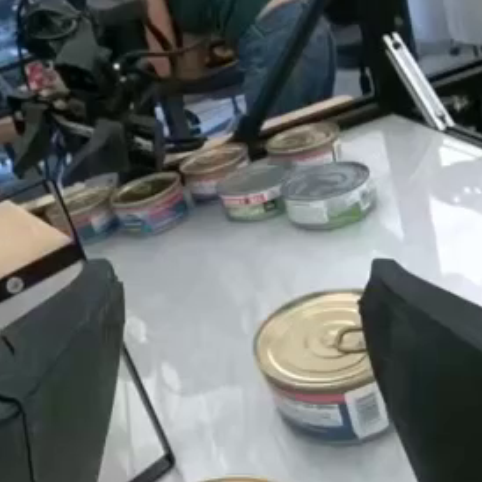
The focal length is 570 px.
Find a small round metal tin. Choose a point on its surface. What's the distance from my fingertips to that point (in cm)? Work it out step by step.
Where the fingertips would meet: at (241, 292), depth ≈ 11.0 cm
Small round metal tin: at (150, 201), depth ≈ 54.7 cm
Ahead = object depth - fingertip depth = 54.7 - 11.0 = 43.7 cm
Right of the fingertips ≈ -4.7 cm
Down from the fingertips ≈ -1.0 cm
Distance = √(ahead² + right² + down²) = √(43.7² + (-4.7)² + (-1.0)²) = 44.0 cm
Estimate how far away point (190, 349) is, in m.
0.370
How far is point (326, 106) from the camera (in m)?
0.693
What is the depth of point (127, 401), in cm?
34.3
